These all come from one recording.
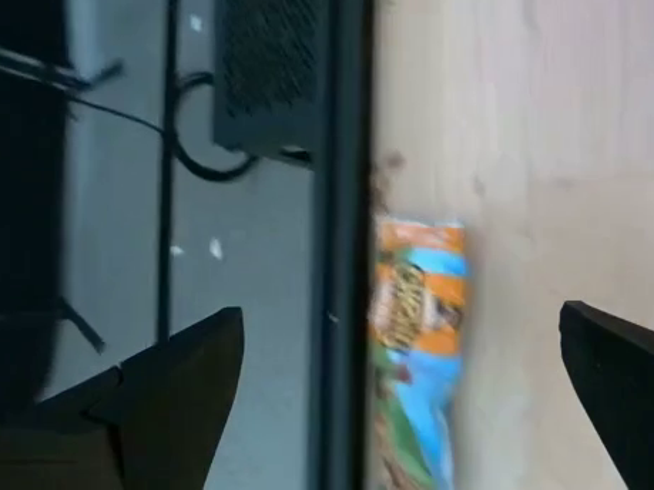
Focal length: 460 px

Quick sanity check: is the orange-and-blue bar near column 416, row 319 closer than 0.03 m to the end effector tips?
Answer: no
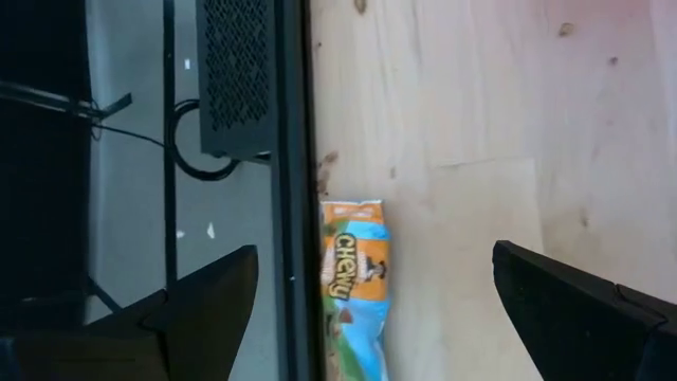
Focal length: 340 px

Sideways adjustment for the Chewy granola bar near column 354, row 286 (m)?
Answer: 0.004 left
